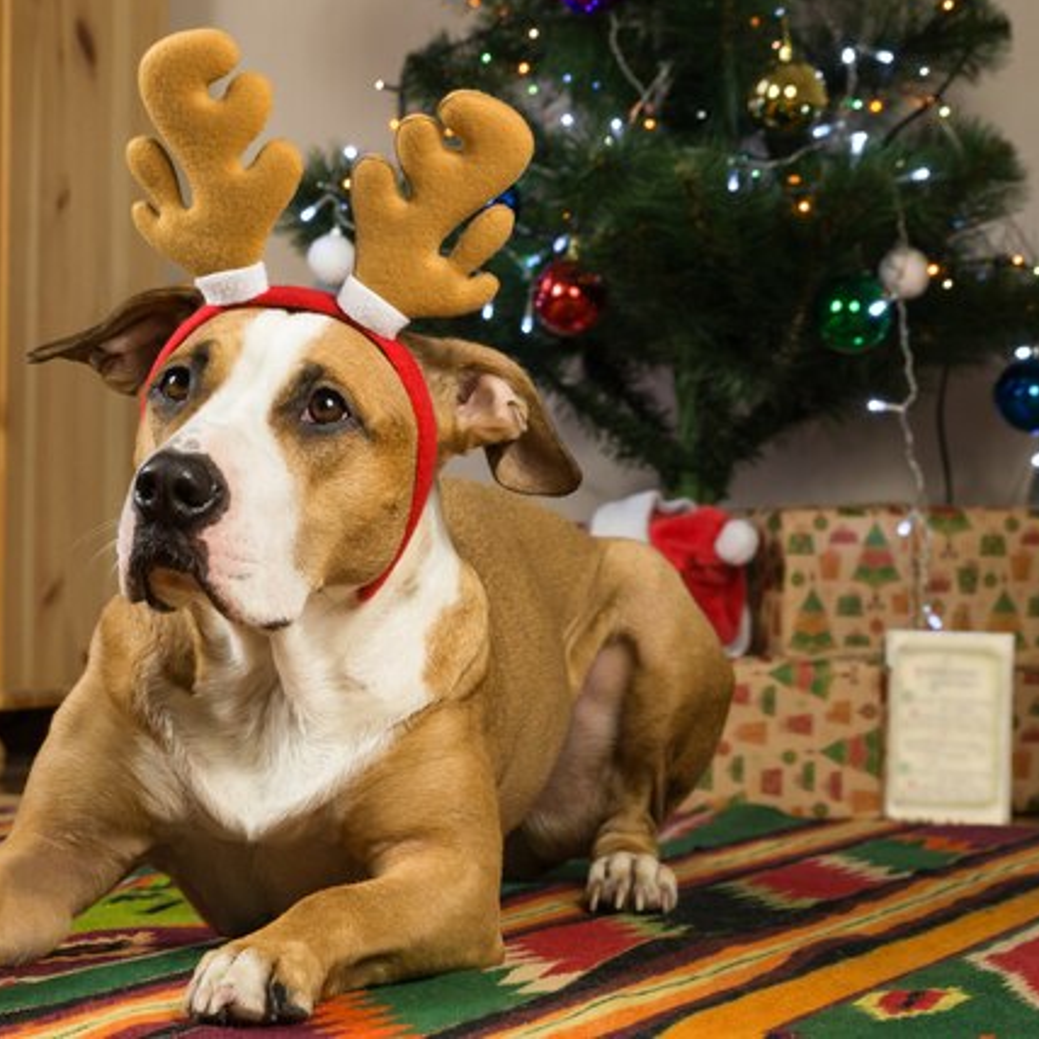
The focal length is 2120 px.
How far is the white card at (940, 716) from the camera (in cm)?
282.8
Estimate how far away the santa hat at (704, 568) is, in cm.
298.4
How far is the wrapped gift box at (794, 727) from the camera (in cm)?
288.5
